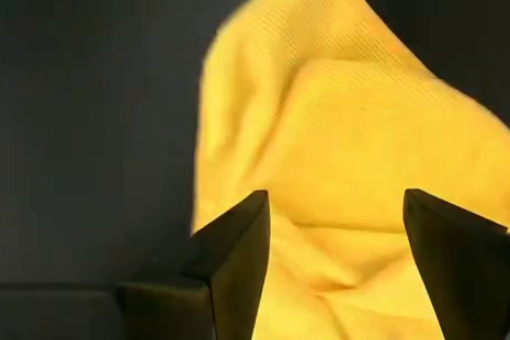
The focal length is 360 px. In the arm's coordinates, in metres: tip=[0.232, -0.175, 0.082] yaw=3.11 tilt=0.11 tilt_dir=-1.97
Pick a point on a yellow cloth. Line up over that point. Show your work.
Yellow cloth: at (335, 126)
Spot straight below the gripper: (316, 150)
Gap right in the picture ≈ 0.010 m
Gap up in the picture ≈ 0.012 m
Picture right, in the arm's axes = (cos(yaw), sin(yaw)) = (cos(3.11), sin(3.11)) = (-1.000, 0.032)
Picture up, in the arm's axes = (-sin(yaw), cos(yaw)) = (-0.032, -1.000)
Move = gap right × picture right + gap up × picture up = 0.010 × (-1.000, 0.032) + 0.012 × (-0.032, -1.000) = (-0.010, -0.012) m
New position = tip + move = (0.232, -0.175) + (-0.010, -0.012) = (0.222, -0.187) m
Distance to move = √((-0.010)² + (-0.012)²) = 0.016 m
Lined up before the move (within 0.02 m)? 0.016 < 0.02, so yes
